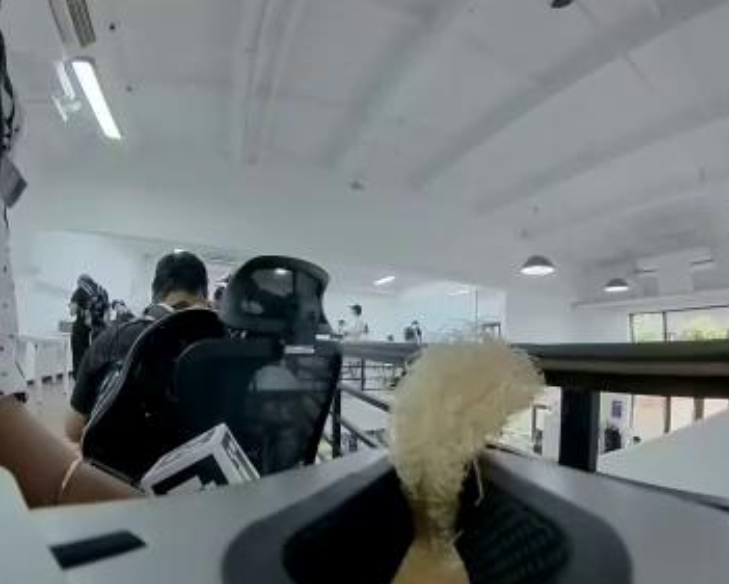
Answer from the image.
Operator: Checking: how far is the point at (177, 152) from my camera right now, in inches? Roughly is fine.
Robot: 163in
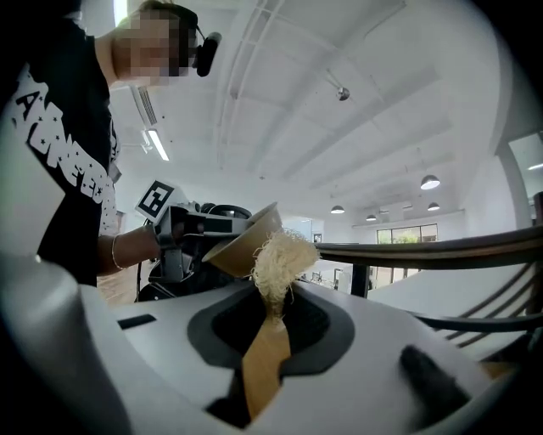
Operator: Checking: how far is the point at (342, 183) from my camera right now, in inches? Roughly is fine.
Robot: 195in
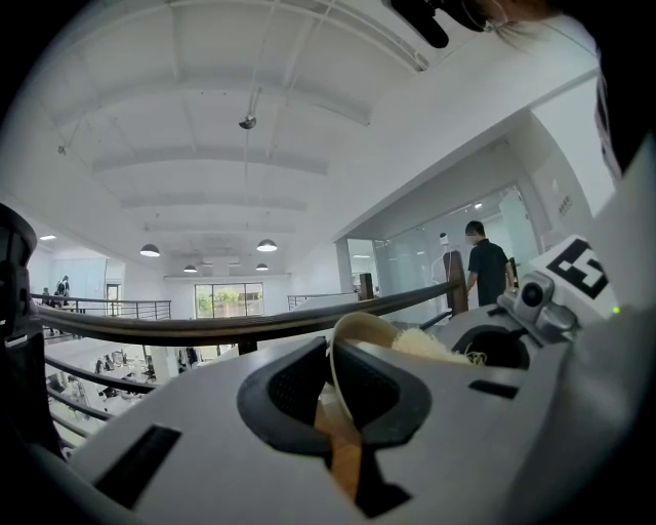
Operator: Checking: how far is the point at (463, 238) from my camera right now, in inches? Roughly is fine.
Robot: 101in
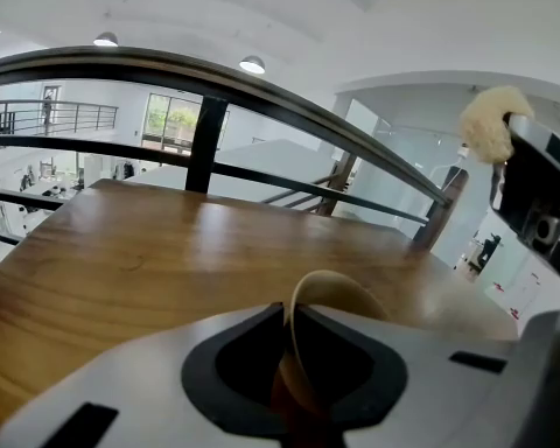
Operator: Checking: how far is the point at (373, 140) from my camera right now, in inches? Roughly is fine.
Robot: 21in
